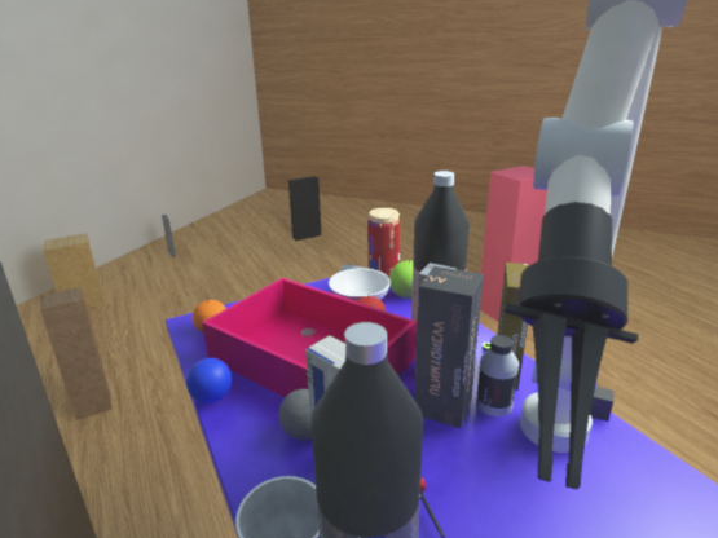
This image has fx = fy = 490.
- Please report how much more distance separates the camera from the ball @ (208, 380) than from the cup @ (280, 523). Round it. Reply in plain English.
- The range offset of the ball @ (208, 380) beyond the cup @ (280, 523) is 18 cm.
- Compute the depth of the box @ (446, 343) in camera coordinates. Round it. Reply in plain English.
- The camera is separated from the box @ (446, 343) by 65 cm.
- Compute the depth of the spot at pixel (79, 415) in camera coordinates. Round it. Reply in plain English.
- The spot at pixel (79, 415) is at a depth of 197 cm.
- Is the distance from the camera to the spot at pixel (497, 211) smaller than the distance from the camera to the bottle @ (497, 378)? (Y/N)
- N
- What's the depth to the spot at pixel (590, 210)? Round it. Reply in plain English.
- Measured from the camera, the spot at pixel (590, 210) is 40 cm away.
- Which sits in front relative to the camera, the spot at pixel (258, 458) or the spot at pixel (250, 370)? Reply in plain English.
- From the camera's viewpoint, the closer of the spot at pixel (258, 458) and the spot at pixel (250, 370) is the spot at pixel (258, 458).
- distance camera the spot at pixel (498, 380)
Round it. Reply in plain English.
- The spot at pixel (498, 380) has a depth from the camera of 69 cm.
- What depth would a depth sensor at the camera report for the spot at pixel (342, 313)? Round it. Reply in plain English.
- The spot at pixel (342, 313) sits 90 cm from the camera.
